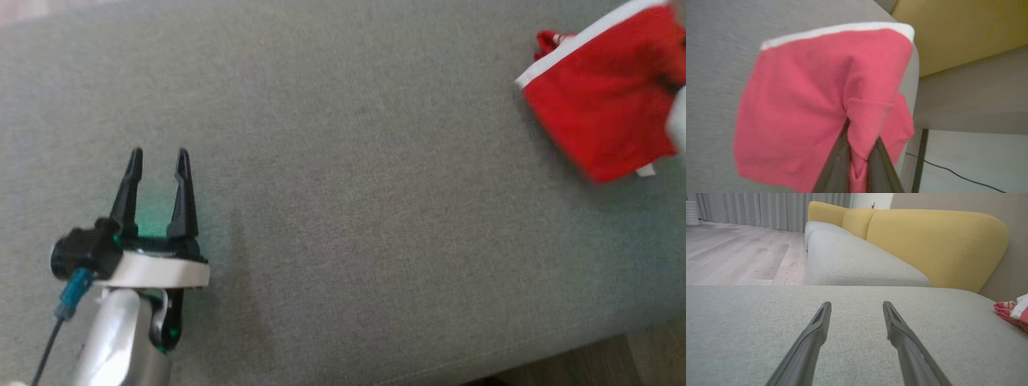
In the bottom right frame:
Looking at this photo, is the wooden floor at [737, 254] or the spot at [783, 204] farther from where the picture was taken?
the spot at [783, 204]
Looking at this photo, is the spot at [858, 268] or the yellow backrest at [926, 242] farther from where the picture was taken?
the yellow backrest at [926, 242]
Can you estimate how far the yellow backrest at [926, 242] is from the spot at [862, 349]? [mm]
796 mm
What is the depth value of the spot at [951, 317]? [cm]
26.3 cm
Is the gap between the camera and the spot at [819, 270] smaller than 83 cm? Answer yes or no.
yes
